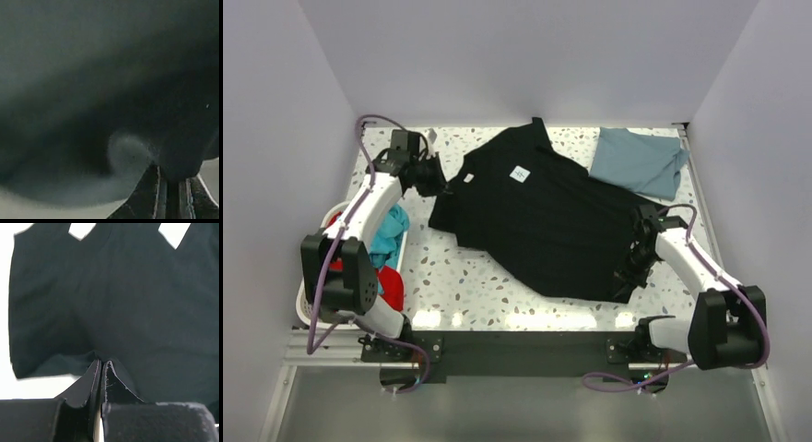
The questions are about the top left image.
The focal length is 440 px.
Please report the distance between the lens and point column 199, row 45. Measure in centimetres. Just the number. 16.4
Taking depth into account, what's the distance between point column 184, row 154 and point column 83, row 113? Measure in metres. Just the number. 0.080
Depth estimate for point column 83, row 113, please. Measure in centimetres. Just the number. 21.4
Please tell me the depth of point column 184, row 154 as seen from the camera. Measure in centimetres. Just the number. 14.4
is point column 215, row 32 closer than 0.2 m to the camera yes
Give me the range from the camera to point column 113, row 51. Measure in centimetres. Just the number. 17.7
